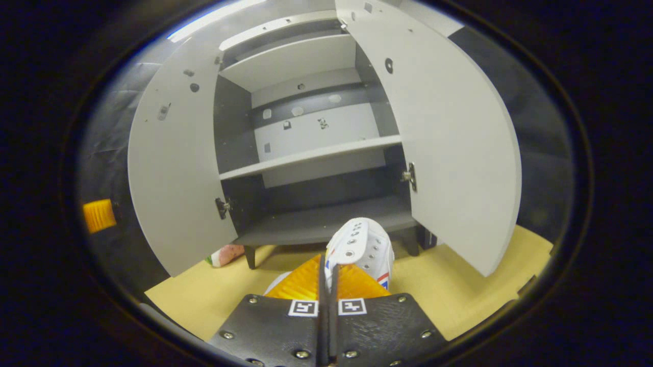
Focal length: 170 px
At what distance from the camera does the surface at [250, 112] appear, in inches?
23.5

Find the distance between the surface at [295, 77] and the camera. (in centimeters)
55.5

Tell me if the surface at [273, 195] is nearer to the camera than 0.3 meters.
no

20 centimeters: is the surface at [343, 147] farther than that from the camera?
yes

